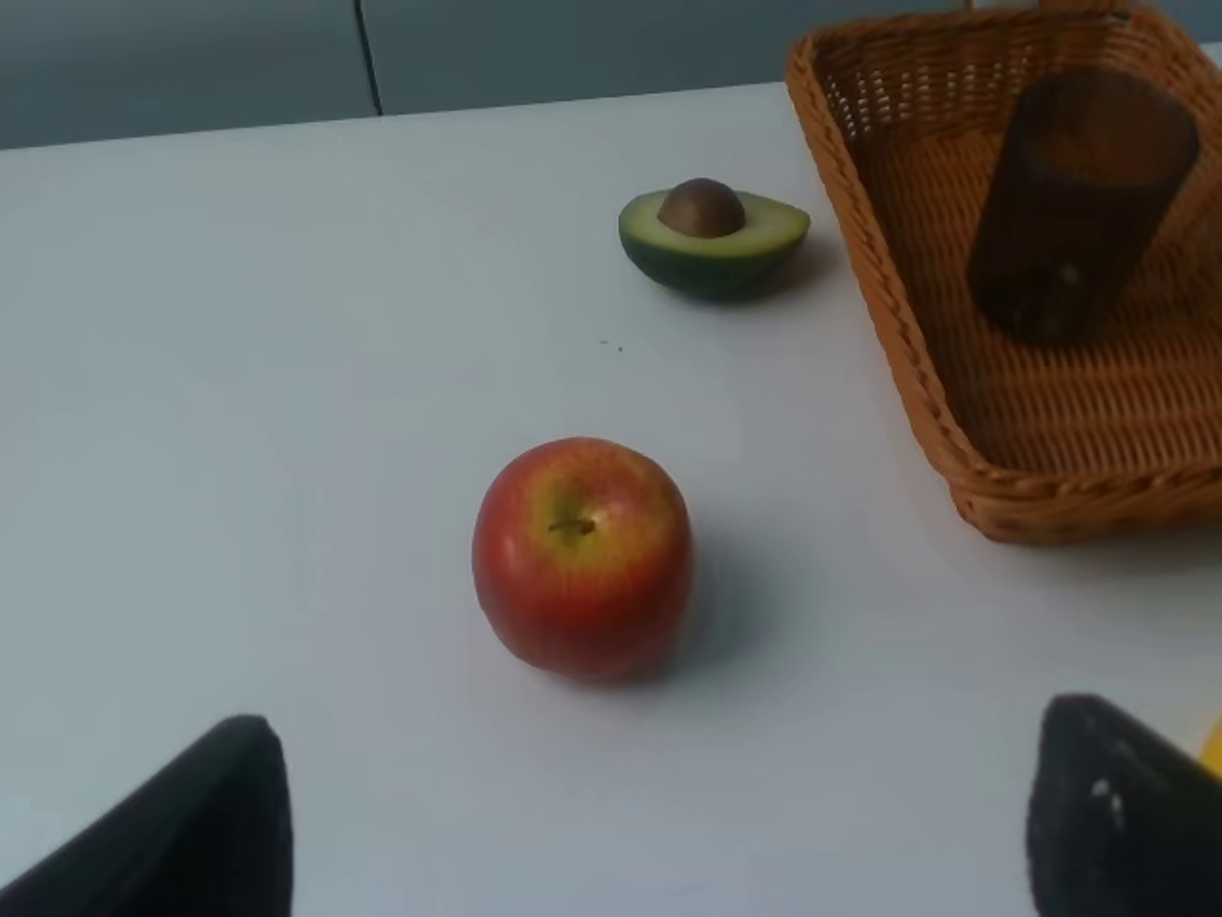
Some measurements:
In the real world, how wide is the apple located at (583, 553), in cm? ~7.3 cm
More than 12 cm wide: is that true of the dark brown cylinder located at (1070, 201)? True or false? false
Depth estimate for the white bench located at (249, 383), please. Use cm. ~50.1 cm
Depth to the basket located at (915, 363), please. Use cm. ~42.7 cm
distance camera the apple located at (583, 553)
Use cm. ~37.6 cm
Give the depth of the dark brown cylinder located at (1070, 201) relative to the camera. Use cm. ~43.2 cm
